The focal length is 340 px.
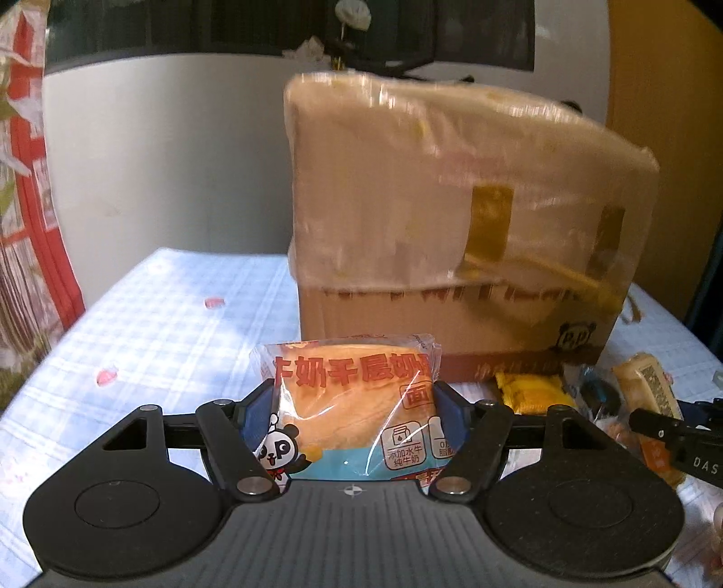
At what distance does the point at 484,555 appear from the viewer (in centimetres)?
4.0

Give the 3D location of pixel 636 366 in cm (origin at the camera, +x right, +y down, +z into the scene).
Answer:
(22.5, 4.9, 19.2)

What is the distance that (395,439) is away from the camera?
0.12 m

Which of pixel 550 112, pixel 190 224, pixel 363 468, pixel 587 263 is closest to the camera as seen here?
pixel 363 468

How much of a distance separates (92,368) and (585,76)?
1.46 meters

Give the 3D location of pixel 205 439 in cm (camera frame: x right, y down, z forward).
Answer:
(-3.8, 3.4, 7.6)

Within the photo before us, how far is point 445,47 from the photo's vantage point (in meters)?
1.10

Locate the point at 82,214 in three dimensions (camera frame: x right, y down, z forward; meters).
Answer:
(-0.805, -0.268, 0.738)

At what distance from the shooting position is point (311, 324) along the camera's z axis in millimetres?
234

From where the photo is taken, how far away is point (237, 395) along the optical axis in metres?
0.26

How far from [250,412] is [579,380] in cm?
28.1

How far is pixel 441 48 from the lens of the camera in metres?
1.11

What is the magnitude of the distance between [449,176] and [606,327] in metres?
0.21

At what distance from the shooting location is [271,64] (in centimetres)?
108.4

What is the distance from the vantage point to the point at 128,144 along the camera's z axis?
0.78 m

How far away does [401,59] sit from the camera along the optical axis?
1.25m

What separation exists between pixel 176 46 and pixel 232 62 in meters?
0.23

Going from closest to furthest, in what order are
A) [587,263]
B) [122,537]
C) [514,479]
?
[122,537], [514,479], [587,263]

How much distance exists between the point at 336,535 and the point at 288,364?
3.99 inches

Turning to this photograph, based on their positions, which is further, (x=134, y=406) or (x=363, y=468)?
(x=134, y=406)

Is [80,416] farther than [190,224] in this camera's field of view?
No

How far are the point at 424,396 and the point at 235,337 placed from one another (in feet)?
0.80

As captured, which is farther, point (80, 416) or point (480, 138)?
point (80, 416)
